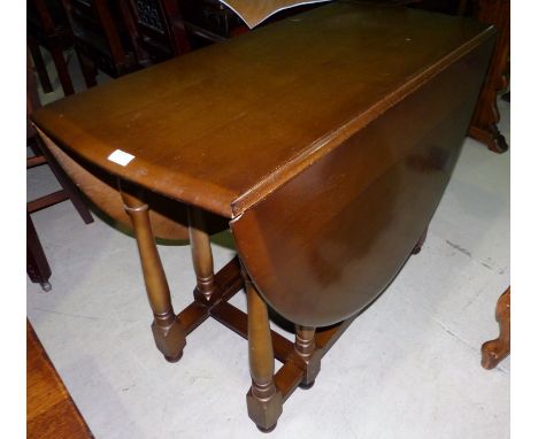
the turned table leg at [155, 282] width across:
0.06m
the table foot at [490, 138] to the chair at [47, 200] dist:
1.98m
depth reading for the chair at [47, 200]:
2.94m
